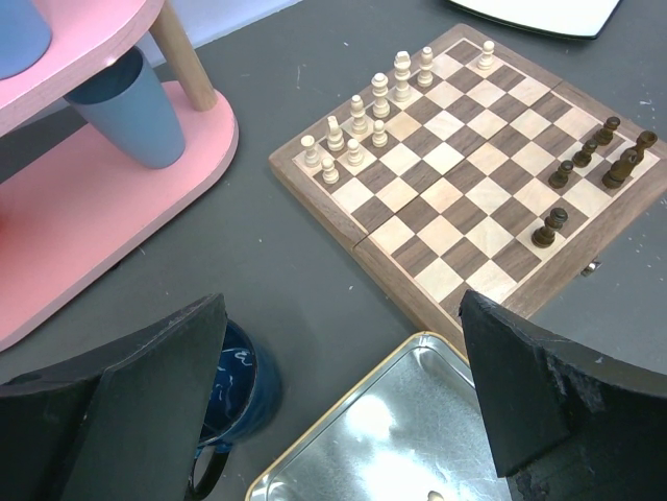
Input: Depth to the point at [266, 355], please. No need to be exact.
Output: about 32 centimeters
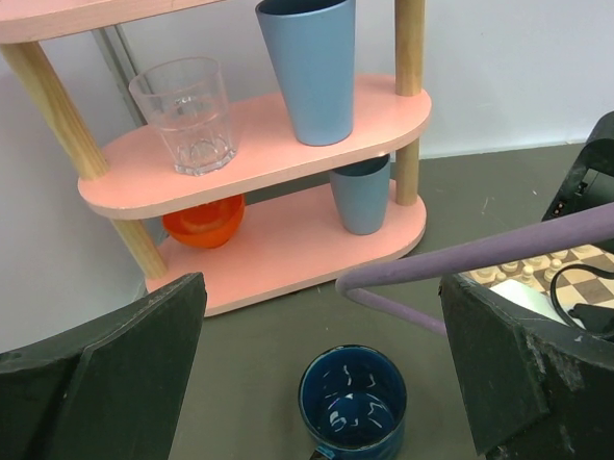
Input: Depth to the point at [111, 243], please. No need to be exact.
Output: about 56 centimeters
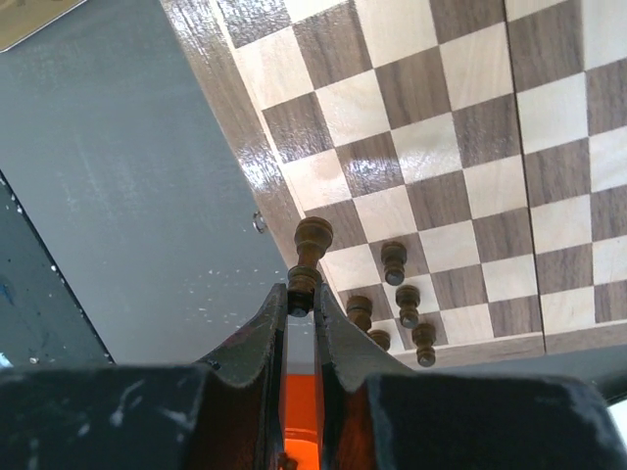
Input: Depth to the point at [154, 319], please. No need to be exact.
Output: about 33 centimeters
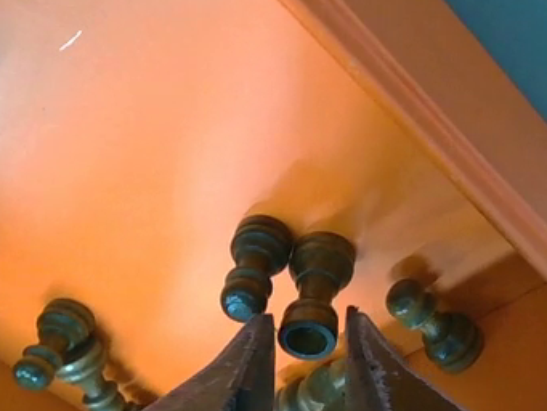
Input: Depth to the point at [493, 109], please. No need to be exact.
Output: about 11 centimeters
